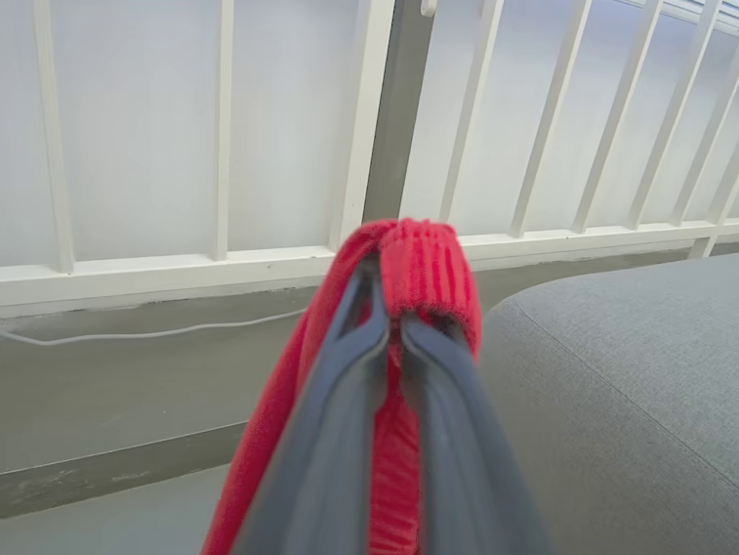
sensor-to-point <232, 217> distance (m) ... 0.920
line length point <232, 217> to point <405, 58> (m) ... 0.446
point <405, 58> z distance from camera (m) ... 0.868
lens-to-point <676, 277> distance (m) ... 0.658
